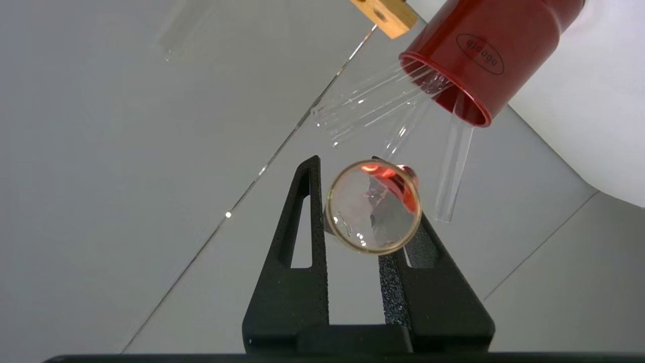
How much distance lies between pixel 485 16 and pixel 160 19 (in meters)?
0.35

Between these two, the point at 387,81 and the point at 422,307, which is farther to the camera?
the point at 387,81

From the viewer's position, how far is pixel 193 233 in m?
0.47

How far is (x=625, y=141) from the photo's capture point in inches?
12.07

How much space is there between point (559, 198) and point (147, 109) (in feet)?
1.96

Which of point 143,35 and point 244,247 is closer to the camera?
point 143,35

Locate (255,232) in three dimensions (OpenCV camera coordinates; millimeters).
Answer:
(-93, 78, 477)

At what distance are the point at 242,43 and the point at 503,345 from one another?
0.64 metres

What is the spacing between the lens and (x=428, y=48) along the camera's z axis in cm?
21.0

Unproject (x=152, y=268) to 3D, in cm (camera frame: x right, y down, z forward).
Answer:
(-25.0, 13.4, 48.5)

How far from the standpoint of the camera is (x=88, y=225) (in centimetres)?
45.8

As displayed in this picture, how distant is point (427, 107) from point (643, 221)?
403 mm

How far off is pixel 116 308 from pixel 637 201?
0.74m

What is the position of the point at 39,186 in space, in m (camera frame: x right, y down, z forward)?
(-0.380, 0.010, 0.437)

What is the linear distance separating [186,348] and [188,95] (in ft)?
1.33

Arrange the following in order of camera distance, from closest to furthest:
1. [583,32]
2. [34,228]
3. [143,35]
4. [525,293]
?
[583,32]
[143,35]
[34,228]
[525,293]

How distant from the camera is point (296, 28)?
38.9 cm

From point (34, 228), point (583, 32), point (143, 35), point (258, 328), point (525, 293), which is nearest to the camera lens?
point (258, 328)

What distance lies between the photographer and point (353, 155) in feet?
1.46

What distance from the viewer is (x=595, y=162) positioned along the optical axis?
1.283ft

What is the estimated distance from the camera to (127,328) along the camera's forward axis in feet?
1.69

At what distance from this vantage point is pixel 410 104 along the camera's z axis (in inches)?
16.77

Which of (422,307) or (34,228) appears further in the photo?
(34,228)
